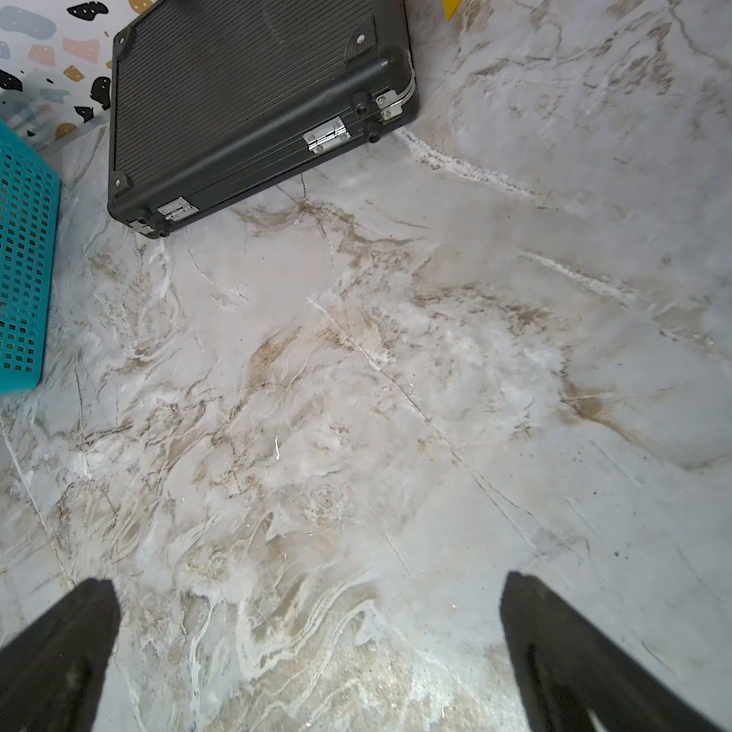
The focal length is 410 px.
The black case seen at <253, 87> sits three hundred forty-nine millimetres from the gripper's fingertips.
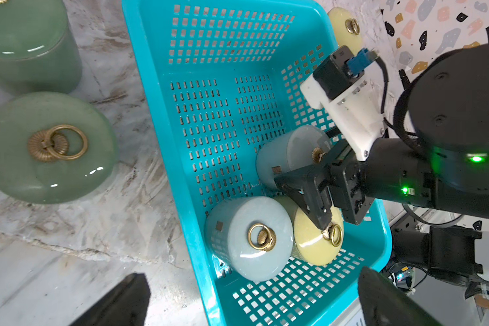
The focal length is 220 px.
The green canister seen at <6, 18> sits two hundred thirty millimetres from the gripper's fingertips.
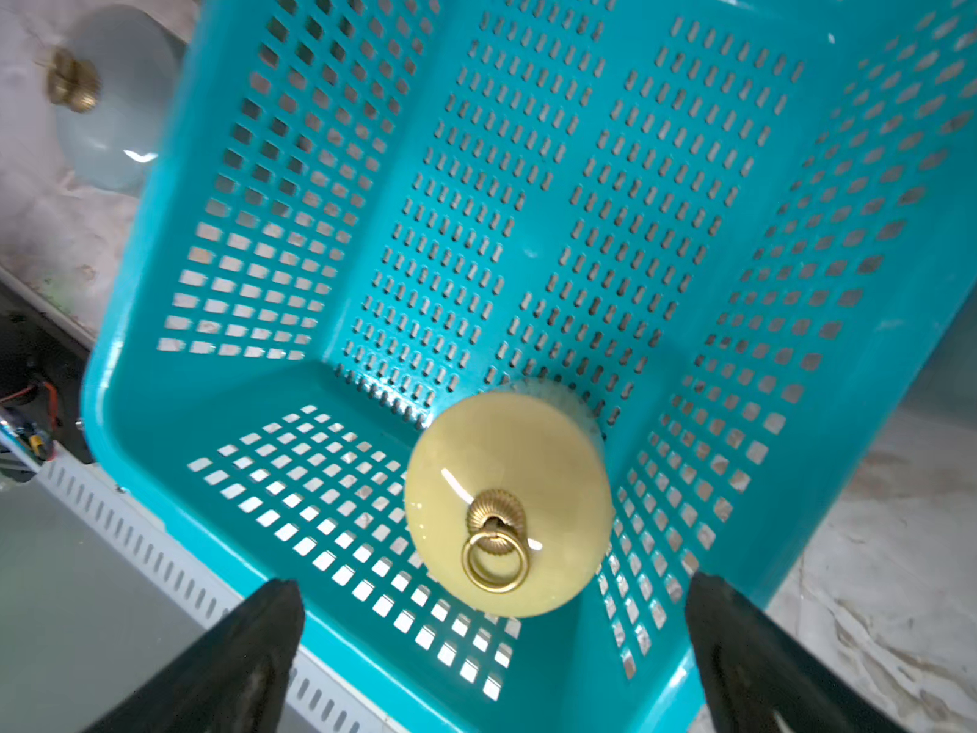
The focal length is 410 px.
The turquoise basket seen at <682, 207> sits two hundred millimetres from the gripper's fingertips.
